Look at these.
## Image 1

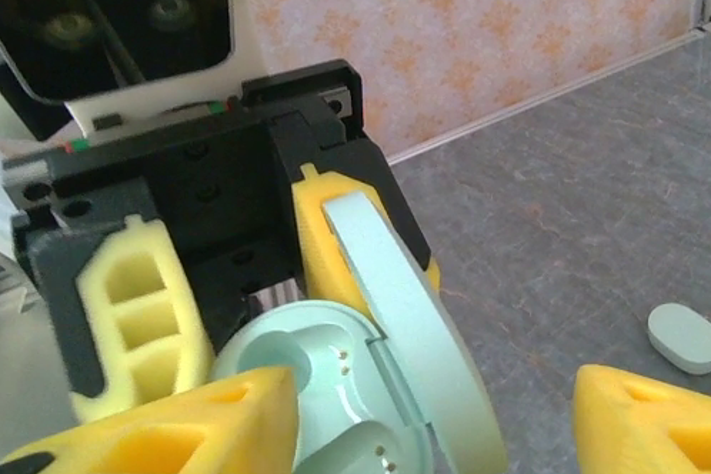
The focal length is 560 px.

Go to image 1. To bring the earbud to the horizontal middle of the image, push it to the left.
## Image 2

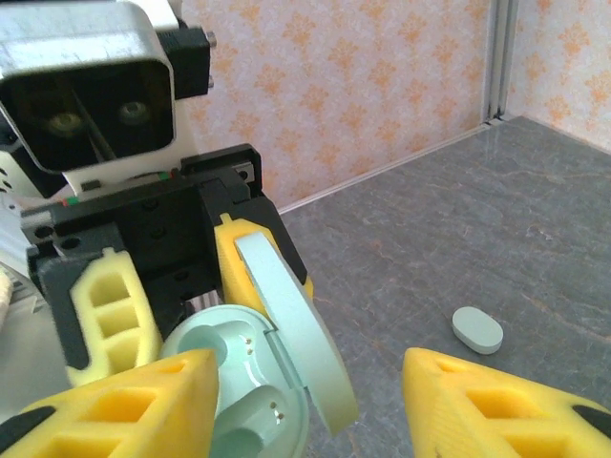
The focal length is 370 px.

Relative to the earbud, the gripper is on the left.
